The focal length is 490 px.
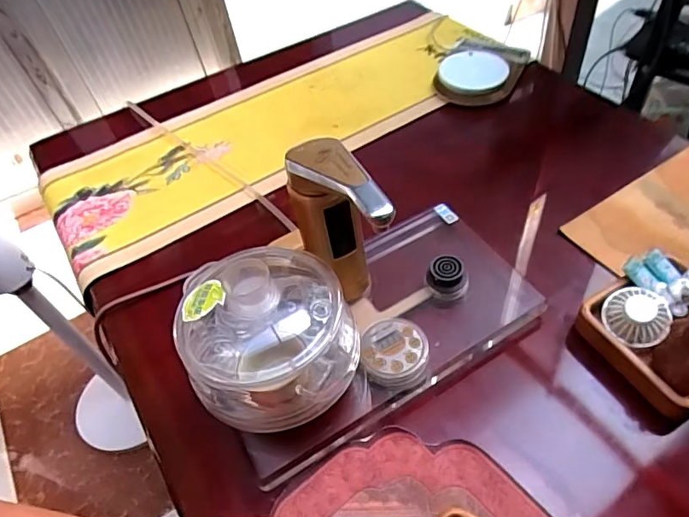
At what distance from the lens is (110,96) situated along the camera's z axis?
81.06 inches

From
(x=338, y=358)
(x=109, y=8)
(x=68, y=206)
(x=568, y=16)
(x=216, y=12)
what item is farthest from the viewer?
(x=216, y=12)

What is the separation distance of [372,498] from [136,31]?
211.0cm

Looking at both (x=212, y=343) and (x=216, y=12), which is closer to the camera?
(x=212, y=343)

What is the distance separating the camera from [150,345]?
63.1 cm

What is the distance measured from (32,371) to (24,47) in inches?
42.28

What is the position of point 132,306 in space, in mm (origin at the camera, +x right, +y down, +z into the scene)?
(-270, 63, 655)

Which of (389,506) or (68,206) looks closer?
(389,506)

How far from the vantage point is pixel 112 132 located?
0.980m

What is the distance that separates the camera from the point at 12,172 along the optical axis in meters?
2.025

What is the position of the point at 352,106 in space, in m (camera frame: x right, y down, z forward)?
(0.019, -0.313, 1.033)

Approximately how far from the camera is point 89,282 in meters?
0.707

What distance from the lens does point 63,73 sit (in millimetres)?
1864

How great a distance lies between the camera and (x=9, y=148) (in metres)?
1.978

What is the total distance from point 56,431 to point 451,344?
1304 millimetres

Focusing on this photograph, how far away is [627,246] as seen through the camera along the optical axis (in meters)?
0.608

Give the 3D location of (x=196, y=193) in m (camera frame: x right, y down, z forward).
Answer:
(-0.234, -0.102, 0.815)

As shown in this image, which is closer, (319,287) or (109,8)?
(319,287)

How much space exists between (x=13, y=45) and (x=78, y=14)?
9.21 inches

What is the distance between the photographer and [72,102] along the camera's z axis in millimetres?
1949

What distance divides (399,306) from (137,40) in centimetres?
195.4

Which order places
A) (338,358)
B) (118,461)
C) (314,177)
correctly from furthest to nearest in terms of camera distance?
(118,461) → (338,358) → (314,177)

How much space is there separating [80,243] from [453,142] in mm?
624
